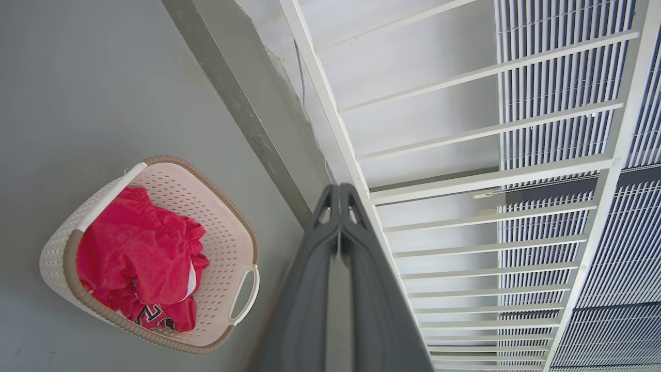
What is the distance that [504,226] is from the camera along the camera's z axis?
39.82 inches

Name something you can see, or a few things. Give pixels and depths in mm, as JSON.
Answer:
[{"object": "basket", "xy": [227, 243], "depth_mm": 509}]

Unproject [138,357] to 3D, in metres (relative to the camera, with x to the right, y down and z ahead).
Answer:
(-0.309, 0.294, 0.389)

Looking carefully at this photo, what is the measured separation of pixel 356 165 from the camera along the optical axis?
90.9 cm

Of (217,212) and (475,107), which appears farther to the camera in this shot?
(475,107)

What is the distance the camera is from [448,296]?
1.31 metres

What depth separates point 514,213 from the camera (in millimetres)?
964

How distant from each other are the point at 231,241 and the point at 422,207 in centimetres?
93.8

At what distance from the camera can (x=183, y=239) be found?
0.43 meters

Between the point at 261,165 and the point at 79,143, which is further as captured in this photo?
the point at 261,165

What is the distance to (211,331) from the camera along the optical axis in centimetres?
40.1

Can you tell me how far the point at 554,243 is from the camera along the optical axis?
958mm

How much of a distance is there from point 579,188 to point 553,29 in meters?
0.59

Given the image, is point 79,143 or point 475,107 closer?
point 79,143

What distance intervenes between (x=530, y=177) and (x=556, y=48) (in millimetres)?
412

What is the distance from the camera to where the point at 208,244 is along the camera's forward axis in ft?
1.72

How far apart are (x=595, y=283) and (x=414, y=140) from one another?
104.1 centimetres

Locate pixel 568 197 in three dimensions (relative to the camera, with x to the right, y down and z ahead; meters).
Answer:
(0.878, 0.075, 0.883)
